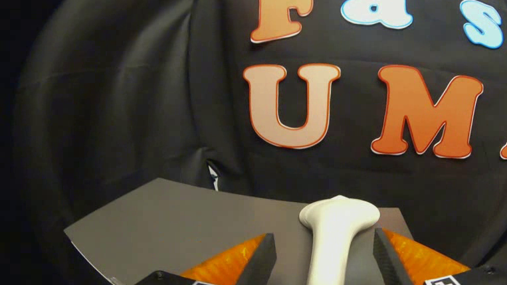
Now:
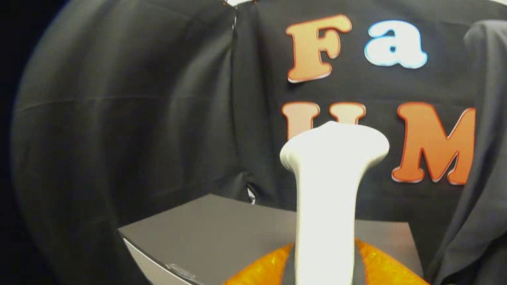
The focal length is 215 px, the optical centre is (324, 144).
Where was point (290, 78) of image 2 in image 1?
[253, 38]
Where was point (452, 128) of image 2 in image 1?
[439, 95]
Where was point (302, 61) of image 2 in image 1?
[268, 20]
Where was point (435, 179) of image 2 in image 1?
[420, 151]
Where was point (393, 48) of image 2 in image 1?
[373, 8]
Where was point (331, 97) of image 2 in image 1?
[301, 59]
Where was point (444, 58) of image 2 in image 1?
[432, 21]
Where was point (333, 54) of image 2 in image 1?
[304, 11]
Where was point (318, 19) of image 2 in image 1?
out of view
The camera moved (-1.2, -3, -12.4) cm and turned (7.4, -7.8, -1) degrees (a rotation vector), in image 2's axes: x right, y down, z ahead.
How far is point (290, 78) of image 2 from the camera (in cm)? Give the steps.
In image 1: (253, 38)
Lens distortion: too large to triangulate
Depth by eye ≈ 86.1 cm
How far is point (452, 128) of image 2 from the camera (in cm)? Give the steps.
In image 1: (439, 95)
Lens distortion: too large to triangulate
Depth by eye ≈ 71.3 cm
